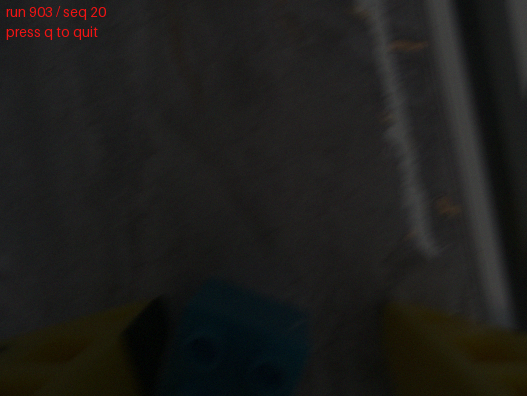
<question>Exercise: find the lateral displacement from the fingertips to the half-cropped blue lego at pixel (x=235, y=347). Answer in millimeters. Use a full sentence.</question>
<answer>To line the gripper up with the half-cropped blue lego at pixel (x=235, y=347), it needs to move 9 millimetres to the left.</answer>
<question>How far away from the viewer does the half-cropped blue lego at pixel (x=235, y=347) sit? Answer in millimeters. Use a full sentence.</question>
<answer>The z-distance from the camera to the half-cropped blue lego at pixel (x=235, y=347) is 76 millimetres.</answer>
